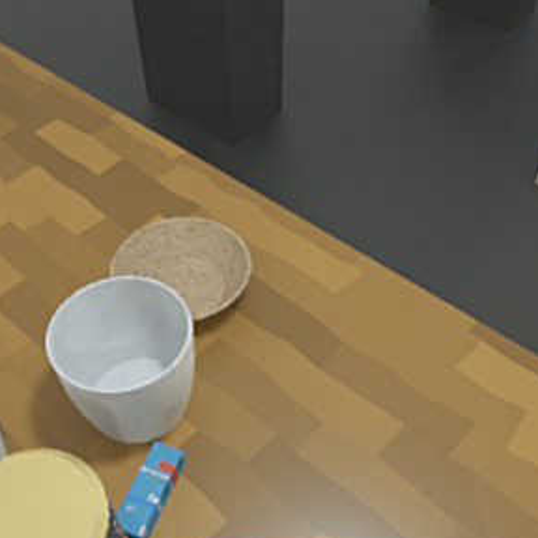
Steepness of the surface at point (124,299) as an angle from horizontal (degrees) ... 87°
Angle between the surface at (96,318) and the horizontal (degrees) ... 86°
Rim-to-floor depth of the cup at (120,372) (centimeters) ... 7.2 cm
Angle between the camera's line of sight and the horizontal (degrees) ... 47°
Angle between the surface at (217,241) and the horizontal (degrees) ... 53°
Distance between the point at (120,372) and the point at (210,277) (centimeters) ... 10.2 cm
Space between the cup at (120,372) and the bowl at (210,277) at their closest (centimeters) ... 0.9 cm
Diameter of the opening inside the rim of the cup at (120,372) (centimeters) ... 8.0 cm
